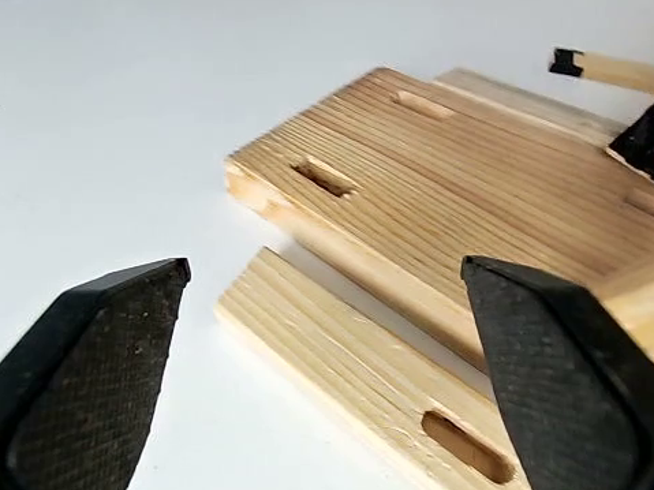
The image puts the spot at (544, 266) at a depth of 18.0 centimetres.
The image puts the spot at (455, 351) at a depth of 17.7 centimetres.
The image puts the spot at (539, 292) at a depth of 7.0 centimetres.
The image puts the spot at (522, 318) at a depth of 7.3 centimetres.
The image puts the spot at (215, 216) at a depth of 22.8 centimetres.
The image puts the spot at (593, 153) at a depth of 23.0 centimetres.
